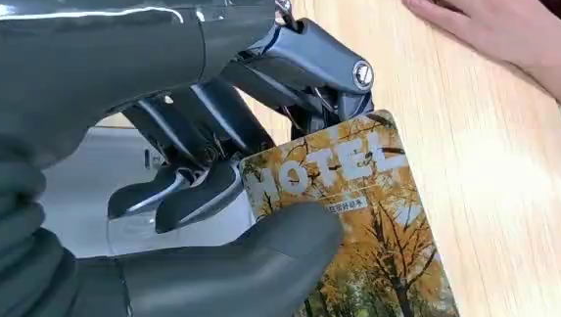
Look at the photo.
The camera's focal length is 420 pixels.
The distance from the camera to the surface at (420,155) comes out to 293 mm.
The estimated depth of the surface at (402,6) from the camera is 328 mm.
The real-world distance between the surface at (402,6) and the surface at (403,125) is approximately 104 mm.
